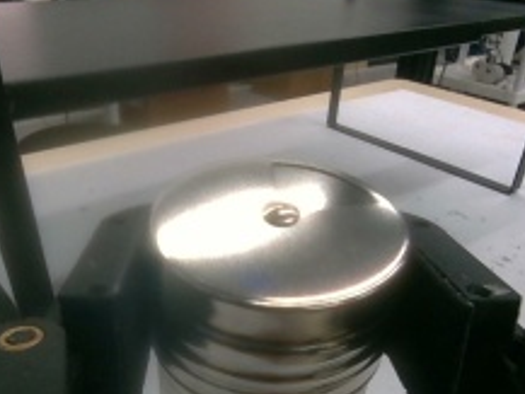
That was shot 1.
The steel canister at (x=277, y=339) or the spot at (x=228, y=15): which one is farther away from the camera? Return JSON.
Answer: {"estimate": "spot at (x=228, y=15)"}
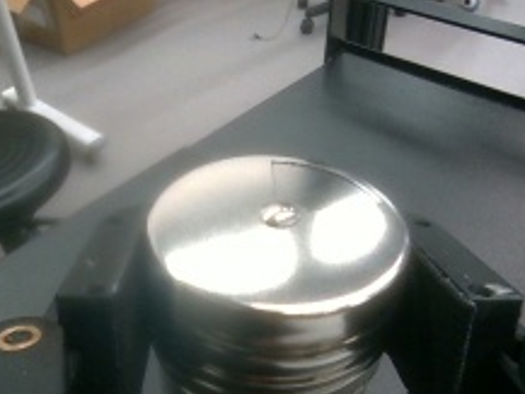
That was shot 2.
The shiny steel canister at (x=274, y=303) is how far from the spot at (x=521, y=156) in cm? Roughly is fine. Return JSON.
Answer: {"estimate_cm": 20}
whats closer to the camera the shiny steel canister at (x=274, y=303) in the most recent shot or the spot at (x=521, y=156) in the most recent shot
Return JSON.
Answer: {"estimate": "shiny steel canister at (x=274, y=303) in the most recent shot"}
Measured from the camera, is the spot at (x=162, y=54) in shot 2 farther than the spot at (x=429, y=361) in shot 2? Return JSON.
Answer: {"estimate": true}
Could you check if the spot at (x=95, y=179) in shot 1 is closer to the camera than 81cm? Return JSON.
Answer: {"estimate": true}
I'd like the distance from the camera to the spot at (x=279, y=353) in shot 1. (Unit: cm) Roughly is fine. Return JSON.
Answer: {"estimate_cm": 6}
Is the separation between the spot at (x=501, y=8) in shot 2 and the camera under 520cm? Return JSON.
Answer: {"estimate": true}
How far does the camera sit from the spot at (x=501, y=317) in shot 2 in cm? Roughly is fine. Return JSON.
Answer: {"estimate_cm": 7}
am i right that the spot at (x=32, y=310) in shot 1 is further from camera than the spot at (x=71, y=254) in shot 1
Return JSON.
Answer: {"estimate": false}
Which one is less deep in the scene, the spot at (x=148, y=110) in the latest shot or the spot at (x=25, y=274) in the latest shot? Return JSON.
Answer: {"estimate": "spot at (x=25, y=274) in the latest shot"}
